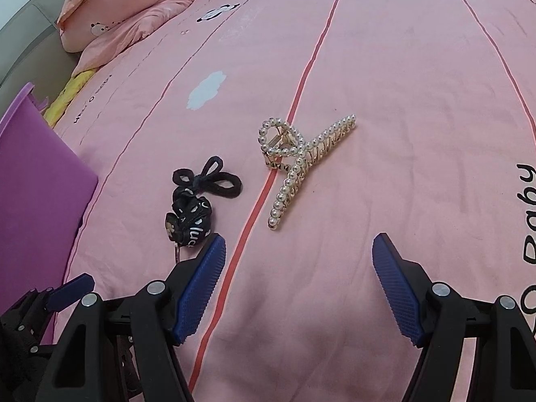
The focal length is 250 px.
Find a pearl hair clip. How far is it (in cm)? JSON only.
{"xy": [289, 143], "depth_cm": 19.7}
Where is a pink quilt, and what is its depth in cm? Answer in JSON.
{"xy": [483, 150], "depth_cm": 16.1}
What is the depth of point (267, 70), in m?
0.292
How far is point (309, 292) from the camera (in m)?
0.148
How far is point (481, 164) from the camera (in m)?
0.156
